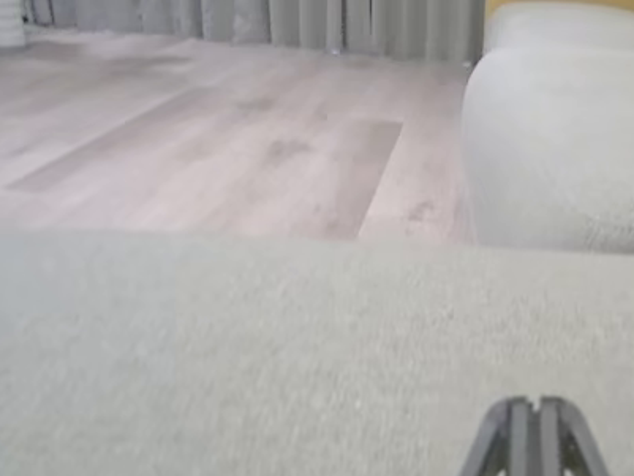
The z-distance from the camera to the point at <272, 70> is 3.26 m.
Measured from the camera, the point at <21, 127> is 2.28 m away.
The camera is separated from the point at <495, 290> by 0.38 m.
Of the two, the point at <448, 236> and the point at <49, 182>, the farther is the point at <49, 182>.
The point at <313, 139> is at a depth of 2.23 m.
Relative to the camera, the point at <40, 141> sits at a depth of 2.13 m.
